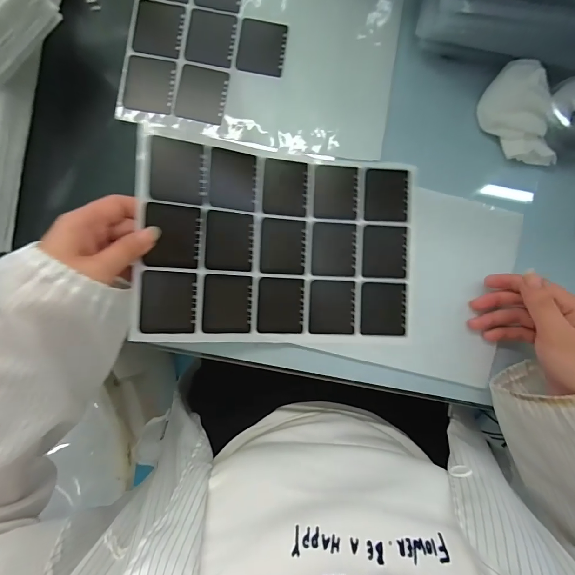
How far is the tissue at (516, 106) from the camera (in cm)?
34.9
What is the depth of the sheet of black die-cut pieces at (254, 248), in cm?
32.7
